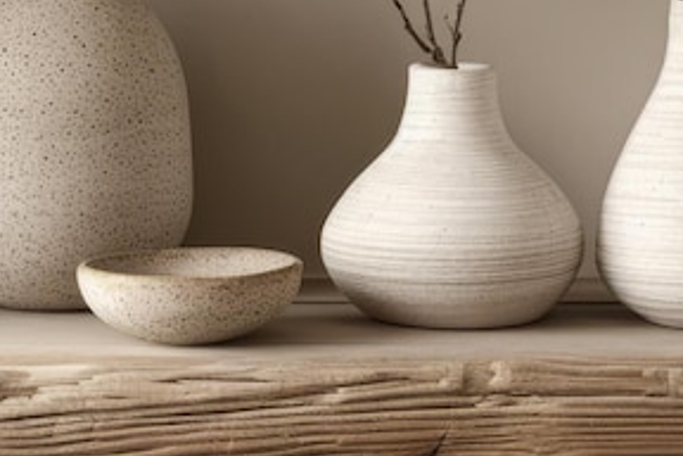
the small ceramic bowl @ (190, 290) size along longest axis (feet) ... 0.4
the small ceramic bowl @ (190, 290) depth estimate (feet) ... 5.1
